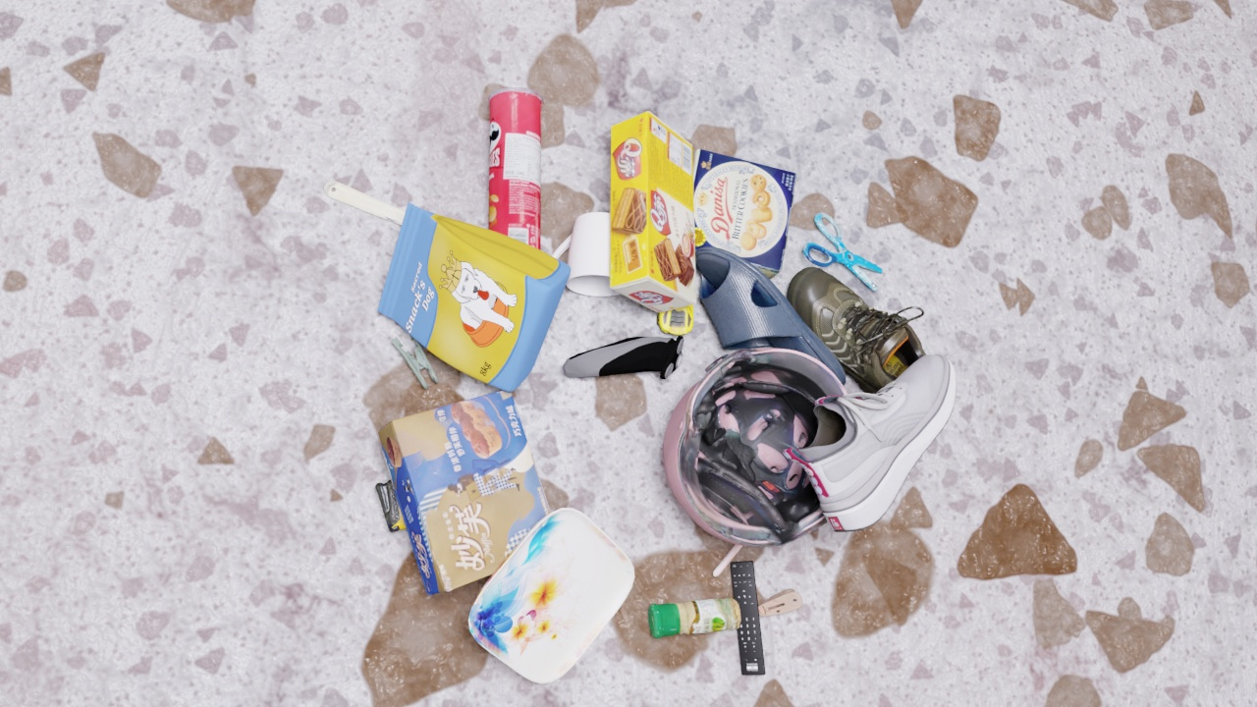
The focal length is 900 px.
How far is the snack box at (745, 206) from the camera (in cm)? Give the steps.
Edge pixels: (788, 170), (767, 276)
Real size across the view: about 14.7 cm
Apparent size = sqrt((788 - 767)^2 + (276 - 170)^2) = 108 px
Depth = focal length * real size / apparent size = 900 * 14.7 / 108 = 122.5 cm
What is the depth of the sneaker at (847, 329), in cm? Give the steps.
Edge pixels: (805, 267), (896, 378)
Real size across the view: about 18.6 cm
Apparent size = sqrt((896 - 805)^2 + (378 - 267)^2) = 144 px
Depth = focal length * real size / apparent size = 900 * 18.6 / 144 = 116.2 cm
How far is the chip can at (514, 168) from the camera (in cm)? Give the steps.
Edge pixels: (515, 89), (513, 239)
Real size across the view: about 19.4 cm
Apparent size = sqrt((515 - 513)^2 + (239 - 89)^2) = 150 px
Depth = focal length * real size / apparent size = 900 * 19.4 / 150 = 116.4 cm
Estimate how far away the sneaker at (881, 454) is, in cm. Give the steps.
Edge pixels: (943, 356), (830, 525)
Real size across the view: about 23.7 cm
Apparent size = sqrt((943 - 830)^2 + (525 - 356)^2) = 203 px
Depth = focal length * real size / apparent size = 900 * 23.7 / 203 = 105.1 cm
